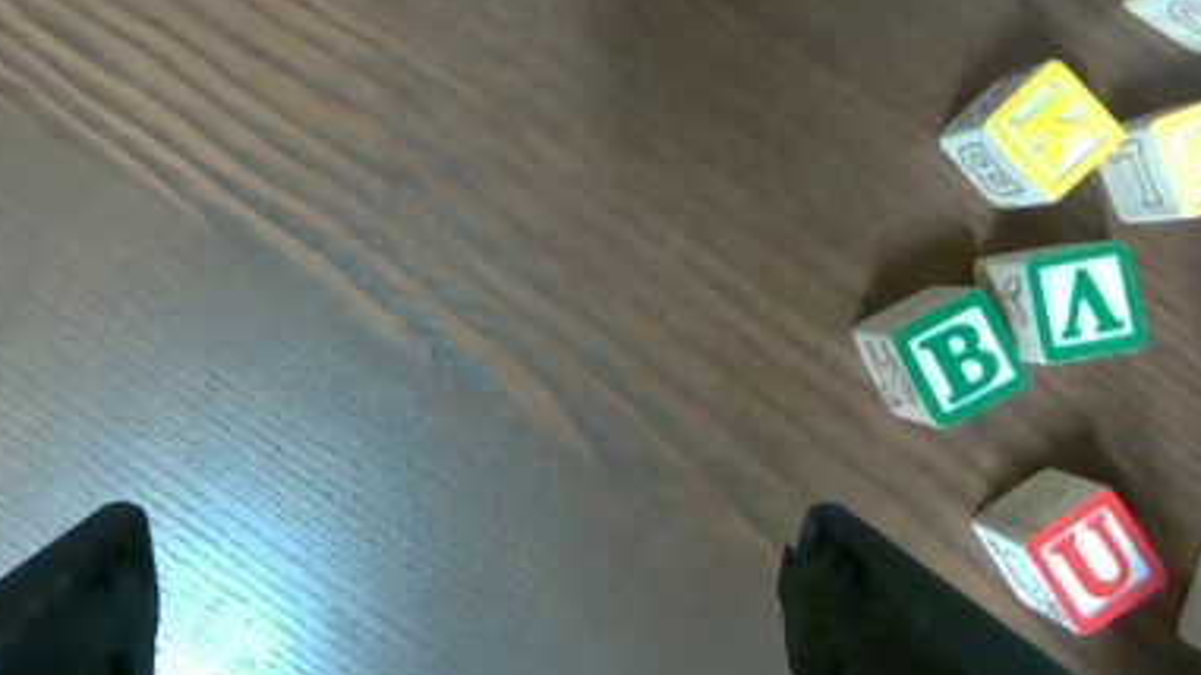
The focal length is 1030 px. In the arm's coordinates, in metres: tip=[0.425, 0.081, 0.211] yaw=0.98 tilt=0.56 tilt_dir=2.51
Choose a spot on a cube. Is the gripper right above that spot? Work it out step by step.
Cube: pixel (1057, 531)
Going straight down, the gripper lands at: (442, 387)
Error right in the image ≈ 0.169 m
Error up in the image ≈ -0.035 m
Image right, in the arm's axes = (cos(yaw), sin(yaw)) = (cos(0.98), sin(0.98)) = (0.557, 0.830)
Image up, in the arm's axes = (-sin(yaw), cos(yaw)) = (-0.830, 0.557)
Move = error right × image right + error up × image up = 0.169 × (0.557, 0.830) + (-0.035) × (-0.830, 0.557) = (0.123, 0.121) m
Target = tip + move = (0.425, 0.081) + (0.123, 0.121) = (0.548, 0.202) m
Length of the move = √(0.123² + 0.121²) = 0.173 m
Lined up (within 0.02 m)? 0.173 ≥ 0.02, so no
